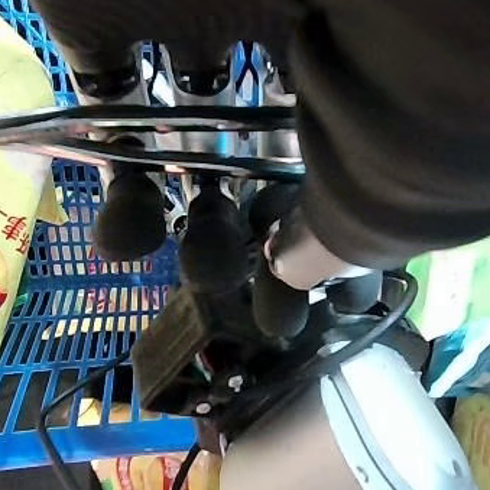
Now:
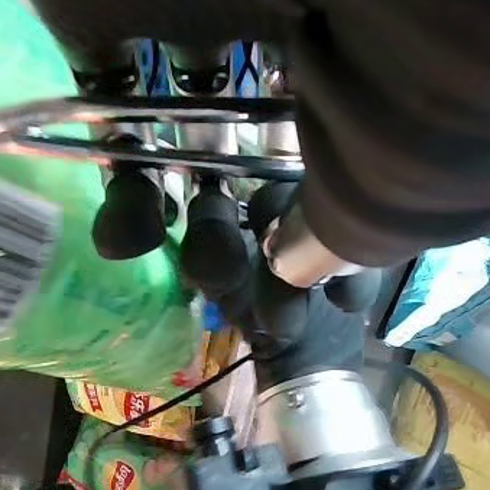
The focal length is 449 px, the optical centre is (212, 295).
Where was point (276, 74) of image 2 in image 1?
on the gripper
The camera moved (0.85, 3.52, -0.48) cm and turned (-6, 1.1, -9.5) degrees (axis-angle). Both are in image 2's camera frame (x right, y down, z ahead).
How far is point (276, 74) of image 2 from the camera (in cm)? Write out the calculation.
Same point in image 1: it moves with the camera, so can't triangulate
Depth ≈ 10.9 cm
